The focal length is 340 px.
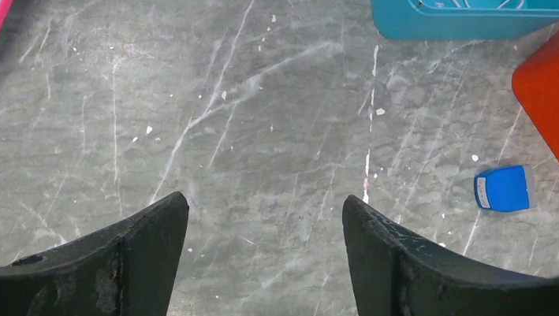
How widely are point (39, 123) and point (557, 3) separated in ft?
1.547

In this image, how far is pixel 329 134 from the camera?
307mm

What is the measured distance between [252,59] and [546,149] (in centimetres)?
32.5

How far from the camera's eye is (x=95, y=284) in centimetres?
7.4

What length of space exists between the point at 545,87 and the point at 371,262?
33.4 centimetres

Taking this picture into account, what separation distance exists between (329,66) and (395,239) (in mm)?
242

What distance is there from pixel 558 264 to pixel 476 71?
222 mm

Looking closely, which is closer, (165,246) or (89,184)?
(165,246)

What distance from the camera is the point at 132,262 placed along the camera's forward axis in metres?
0.092

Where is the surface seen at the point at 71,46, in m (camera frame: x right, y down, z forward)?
(-0.162, -0.087, 0.263)

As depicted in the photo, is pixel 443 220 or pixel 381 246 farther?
pixel 443 220

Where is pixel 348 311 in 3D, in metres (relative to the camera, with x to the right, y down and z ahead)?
(0.061, 0.137, 0.301)

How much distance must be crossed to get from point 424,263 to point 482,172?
0.310 m

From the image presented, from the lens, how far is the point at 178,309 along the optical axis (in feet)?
0.883

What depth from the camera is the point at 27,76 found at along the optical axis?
10.03 inches

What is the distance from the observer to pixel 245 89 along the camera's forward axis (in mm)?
292

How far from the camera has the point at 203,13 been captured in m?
0.288

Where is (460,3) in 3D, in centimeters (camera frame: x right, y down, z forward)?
(18.3, -15.7, 34.4)

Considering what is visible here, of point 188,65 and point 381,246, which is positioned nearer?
point 381,246

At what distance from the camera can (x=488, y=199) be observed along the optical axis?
0.320 m

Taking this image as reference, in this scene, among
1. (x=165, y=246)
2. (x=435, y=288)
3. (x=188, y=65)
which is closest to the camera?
(x=435, y=288)

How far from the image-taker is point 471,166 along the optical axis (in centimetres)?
33.9

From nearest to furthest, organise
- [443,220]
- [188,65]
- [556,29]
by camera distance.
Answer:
[188,65] → [443,220] → [556,29]
